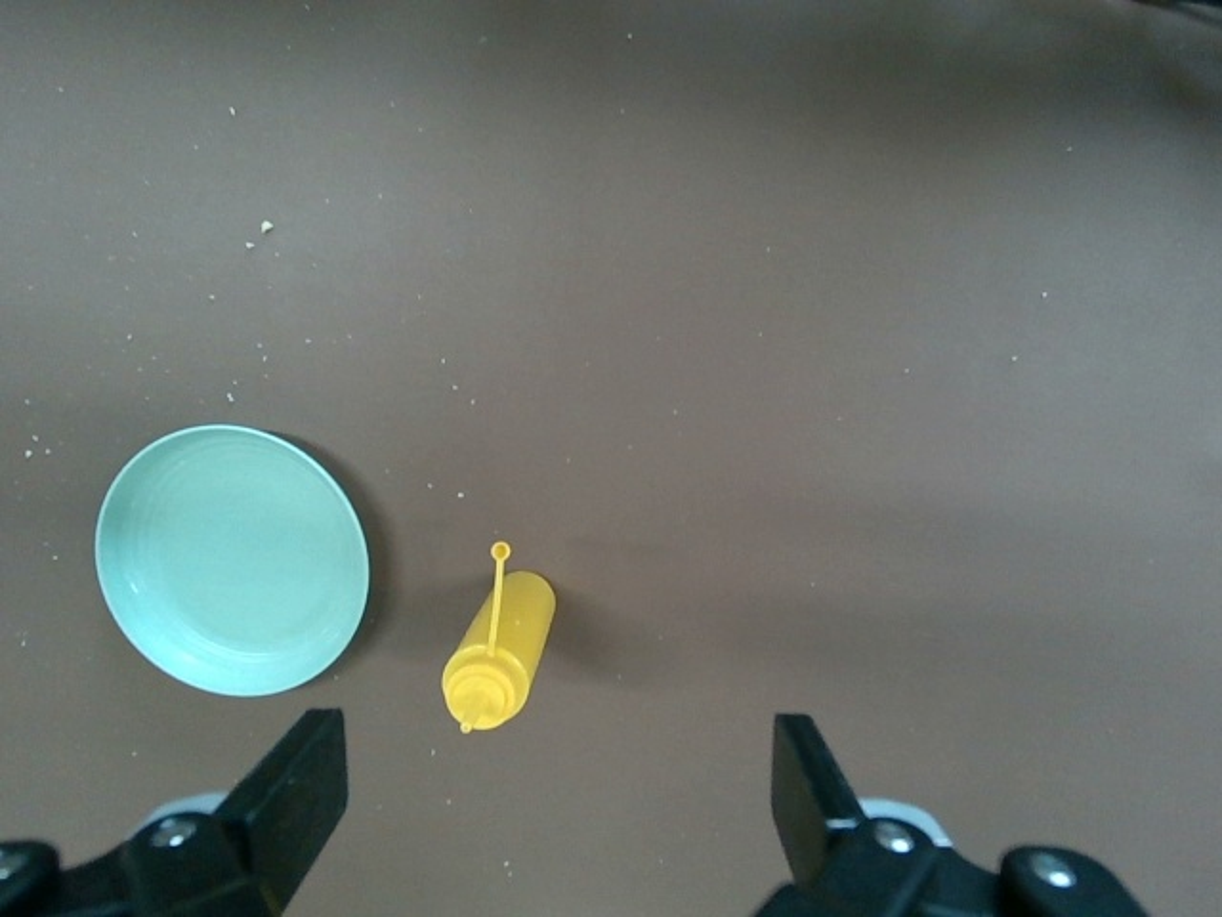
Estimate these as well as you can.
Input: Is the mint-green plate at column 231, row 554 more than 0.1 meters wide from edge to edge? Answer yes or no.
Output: Yes.
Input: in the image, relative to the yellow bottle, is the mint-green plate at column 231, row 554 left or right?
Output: left
